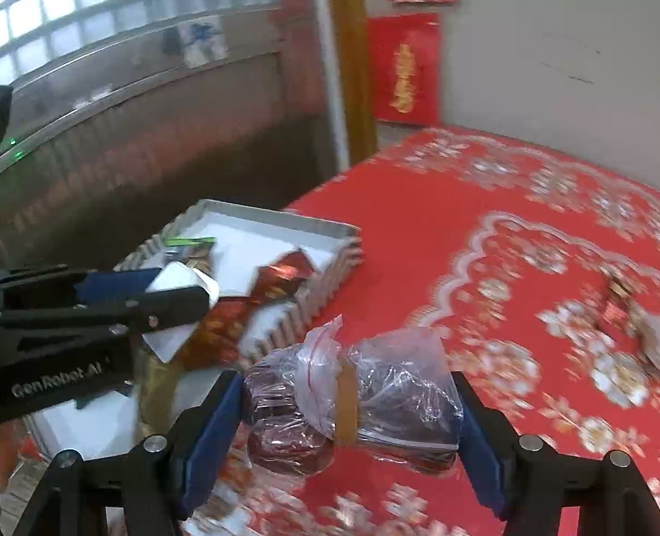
Going straight from the small red wrapped snack near (617, 299) to the tray near (332, 283) covers 27.2cm.
The tray near (332, 283) appears at a camera distance of 28.8cm.
Weighing the small red wrapped snack near (617, 299) against the wooden post near (348, 36) for camera distance, the nearer is the small red wrapped snack.
Seen from the camera, the point at (132, 45) lies at a depth of 35.6cm.
The camera's distance to the point at (148, 256) comes out to 35.9cm.
Looking at the point at (406, 317) and the point at (176, 331), the one further back is the point at (406, 317).
The Euclidean distance from the point at (339, 34) to the wooden post near (348, 36) measures 2.4cm.
